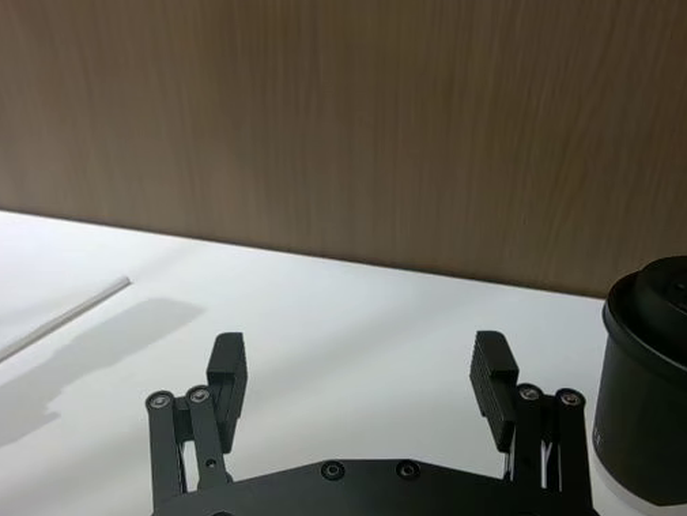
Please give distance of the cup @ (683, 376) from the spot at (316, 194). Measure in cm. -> 29.2 cm
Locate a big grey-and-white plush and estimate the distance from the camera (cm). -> not visible
